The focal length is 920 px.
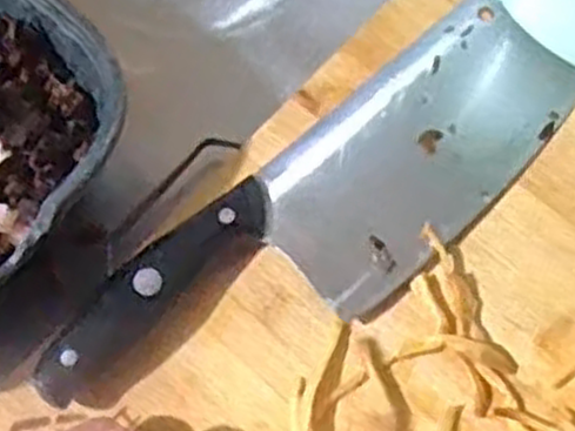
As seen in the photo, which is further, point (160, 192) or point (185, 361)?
point (160, 192)

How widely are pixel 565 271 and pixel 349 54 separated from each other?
0.15 metres

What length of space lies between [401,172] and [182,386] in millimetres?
140

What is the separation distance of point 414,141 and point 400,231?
47 millimetres

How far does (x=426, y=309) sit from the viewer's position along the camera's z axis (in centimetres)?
41.3

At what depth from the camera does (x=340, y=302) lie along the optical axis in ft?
1.36

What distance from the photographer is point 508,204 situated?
1.429 ft

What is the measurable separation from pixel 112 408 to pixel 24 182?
0.11 m

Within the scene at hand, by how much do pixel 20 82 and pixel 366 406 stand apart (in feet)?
0.70

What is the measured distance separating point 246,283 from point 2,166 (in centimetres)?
12.2

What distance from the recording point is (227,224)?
413mm

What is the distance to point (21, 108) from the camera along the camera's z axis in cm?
41.8

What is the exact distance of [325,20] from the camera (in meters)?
0.50

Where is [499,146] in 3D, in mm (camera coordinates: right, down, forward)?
(102, -33, 442)

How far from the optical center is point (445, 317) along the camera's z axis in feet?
1.35

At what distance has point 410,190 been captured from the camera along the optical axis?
428 mm

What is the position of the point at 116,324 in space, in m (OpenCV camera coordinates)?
(-0.073, 0.047, 0.397)

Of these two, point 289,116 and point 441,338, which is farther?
point 289,116

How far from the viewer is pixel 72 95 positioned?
1.395 feet

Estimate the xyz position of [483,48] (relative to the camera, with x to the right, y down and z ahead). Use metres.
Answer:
(0.099, -0.084, 0.462)
